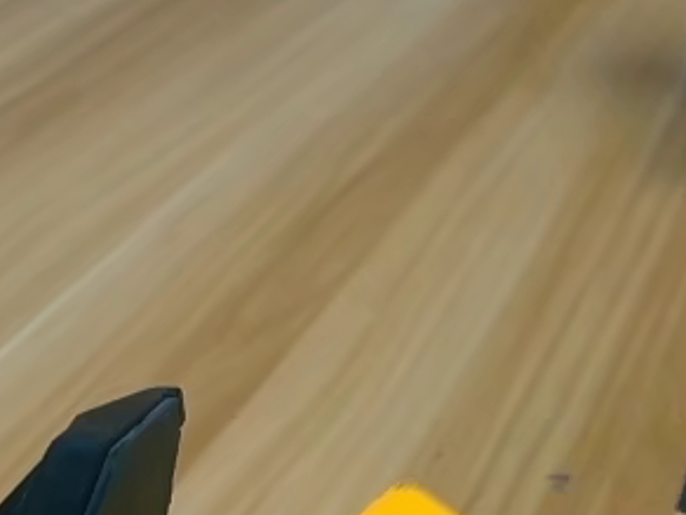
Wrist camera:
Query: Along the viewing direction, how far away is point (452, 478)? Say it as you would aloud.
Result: Twenty-nine centimetres.
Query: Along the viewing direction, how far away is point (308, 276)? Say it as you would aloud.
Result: Thirty-seven centimetres.
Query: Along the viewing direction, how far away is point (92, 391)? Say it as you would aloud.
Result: Thirty-two centimetres.
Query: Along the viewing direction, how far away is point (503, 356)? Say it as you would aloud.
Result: Thirty-four centimetres.
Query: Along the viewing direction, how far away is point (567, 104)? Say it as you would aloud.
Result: Forty-eight centimetres.
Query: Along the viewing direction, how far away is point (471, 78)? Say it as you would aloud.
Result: Fifty centimetres.
